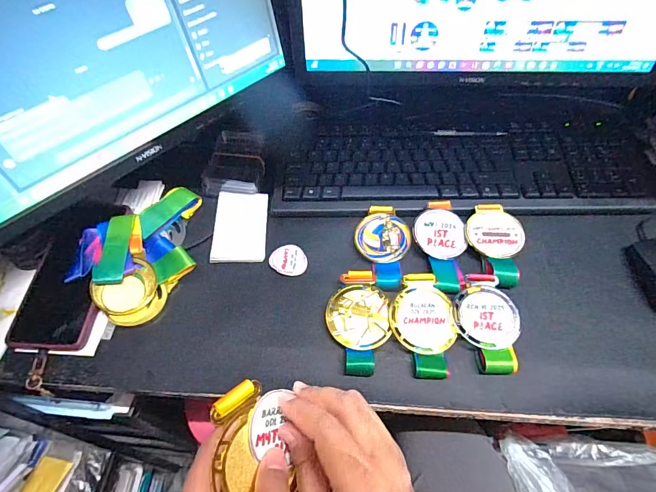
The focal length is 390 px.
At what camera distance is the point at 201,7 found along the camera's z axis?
390 mm

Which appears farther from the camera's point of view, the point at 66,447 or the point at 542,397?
the point at 66,447

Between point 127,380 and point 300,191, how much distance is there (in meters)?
0.272

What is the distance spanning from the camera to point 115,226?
42.3cm

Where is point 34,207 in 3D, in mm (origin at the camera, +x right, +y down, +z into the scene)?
(-275, -36, 361)

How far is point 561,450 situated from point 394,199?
35.2 cm

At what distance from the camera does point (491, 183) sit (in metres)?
0.468

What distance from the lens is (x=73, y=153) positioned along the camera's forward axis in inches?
14.34

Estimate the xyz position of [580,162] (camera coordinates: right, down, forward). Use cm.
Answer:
(31.3, -10.4, 47.7)

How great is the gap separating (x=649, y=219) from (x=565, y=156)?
0.381 ft

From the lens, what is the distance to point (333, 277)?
0.415m

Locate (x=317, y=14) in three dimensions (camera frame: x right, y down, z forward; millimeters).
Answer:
(-12, -268, 447)

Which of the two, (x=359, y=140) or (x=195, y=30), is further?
(x=359, y=140)

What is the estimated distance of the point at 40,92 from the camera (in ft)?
1.082

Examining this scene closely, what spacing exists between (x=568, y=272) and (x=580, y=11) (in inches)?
11.37

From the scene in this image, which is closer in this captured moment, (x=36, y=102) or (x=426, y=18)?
(x=36, y=102)

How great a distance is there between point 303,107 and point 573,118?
358 millimetres

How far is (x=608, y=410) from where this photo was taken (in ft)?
1.088

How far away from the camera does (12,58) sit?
308mm

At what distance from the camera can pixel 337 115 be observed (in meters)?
0.513

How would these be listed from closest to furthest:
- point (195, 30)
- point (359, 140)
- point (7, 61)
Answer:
1. point (7, 61)
2. point (195, 30)
3. point (359, 140)

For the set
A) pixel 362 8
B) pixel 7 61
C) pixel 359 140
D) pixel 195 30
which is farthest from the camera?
pixel 359 140

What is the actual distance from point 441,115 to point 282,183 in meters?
0.226
